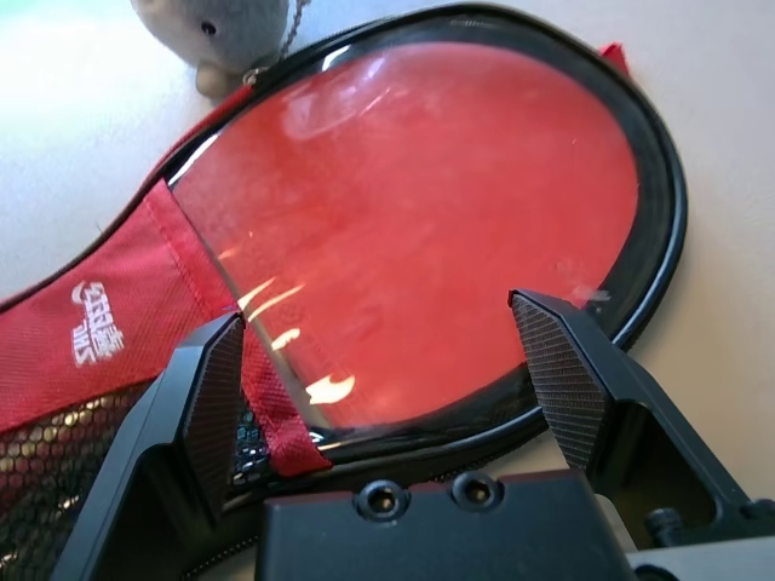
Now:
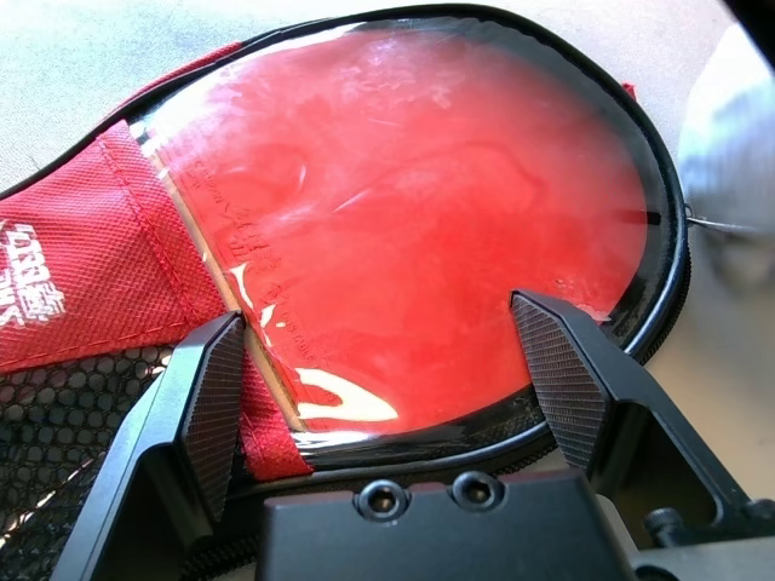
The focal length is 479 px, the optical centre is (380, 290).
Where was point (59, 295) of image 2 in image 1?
[119, 334]
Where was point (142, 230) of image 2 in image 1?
[181, 274]
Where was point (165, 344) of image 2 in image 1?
hidden
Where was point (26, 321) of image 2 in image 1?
[96, 358]
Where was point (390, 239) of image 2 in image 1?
[389, 251]
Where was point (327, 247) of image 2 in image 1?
[333, 267]
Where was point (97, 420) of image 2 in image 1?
hidden
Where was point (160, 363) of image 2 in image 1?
hidden
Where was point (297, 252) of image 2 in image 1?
[307, 274]
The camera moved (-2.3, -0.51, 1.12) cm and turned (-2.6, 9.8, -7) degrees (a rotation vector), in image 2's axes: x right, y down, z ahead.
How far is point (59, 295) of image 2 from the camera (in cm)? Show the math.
Match in image 1: (119, 334)
Lens distortion: small
With the camera's turn undone = (119, 334) rotated by (2.6, -9.8, 7) degrees = (-1, 275)
Shift in x = -1 - 59 = -60 px
Pixels from centre = -1 - 380 = -381 px
Depth = (focal length × move right - pixels from centre × move ahead) / shift = (479 × (-2.3) - (-381) × 1.12) / (-60) = (-1101.7 - (-426.72)) / (-60) = -674.98 / (-60) = 11.2 cm
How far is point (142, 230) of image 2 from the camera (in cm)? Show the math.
Match in image 1: (181, 274)
Lens distortion: small
With the camera's turn undone = (181, 274) rotated by (2.6, -9.8, 7) degrees = (81, 218)
Shift in x = 81 - 142 = -61 px
Pixels from centre = 81 - 380 = -299 px
Depth = (focal length × move right - pixels from centre × move ahead) / shift = (479 × (-2.3) - (-299) × 1.12) / (-61) = (-1101.7 - (-334.88)) / (-61) = -766.82 / (-61) = 12.6 cm
